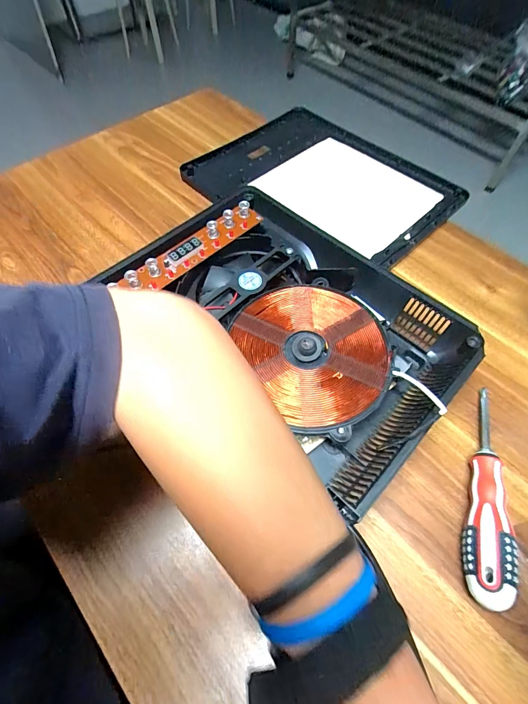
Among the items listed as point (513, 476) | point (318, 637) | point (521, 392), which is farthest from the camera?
point (521, 392)

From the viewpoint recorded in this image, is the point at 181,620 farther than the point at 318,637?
Yes

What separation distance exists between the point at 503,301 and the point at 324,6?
2368mm

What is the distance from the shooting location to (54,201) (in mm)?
503

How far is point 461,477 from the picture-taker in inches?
12.52

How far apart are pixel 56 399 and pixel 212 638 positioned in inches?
8.88

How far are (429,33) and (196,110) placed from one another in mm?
1765

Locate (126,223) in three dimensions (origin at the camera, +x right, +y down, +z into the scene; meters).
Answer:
(-0.191, -0.179, 0.483)

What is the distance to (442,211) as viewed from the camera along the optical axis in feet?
1.621

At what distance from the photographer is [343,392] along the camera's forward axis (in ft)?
1.004

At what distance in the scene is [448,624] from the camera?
0.262 m

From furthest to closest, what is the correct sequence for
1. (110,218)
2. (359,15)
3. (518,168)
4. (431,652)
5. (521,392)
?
(359,15) → (518,168) → (110,218) → (521,392) → (431,652)

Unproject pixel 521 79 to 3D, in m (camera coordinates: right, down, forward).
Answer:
(1.103, -1.169, 1.492)

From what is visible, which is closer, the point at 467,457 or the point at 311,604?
the point at 311,604

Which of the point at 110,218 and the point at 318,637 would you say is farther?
the point at 110,218

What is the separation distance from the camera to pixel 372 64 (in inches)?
80.23

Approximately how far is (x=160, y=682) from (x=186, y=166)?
588mm

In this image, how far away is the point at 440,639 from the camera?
0.258 m

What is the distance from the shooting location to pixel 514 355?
0.384 metres

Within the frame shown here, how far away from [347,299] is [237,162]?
0.332 metres

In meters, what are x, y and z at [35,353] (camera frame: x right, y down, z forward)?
(-0.101, 0.001, 0.154)

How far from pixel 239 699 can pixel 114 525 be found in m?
0.154

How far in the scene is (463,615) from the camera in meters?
0.265
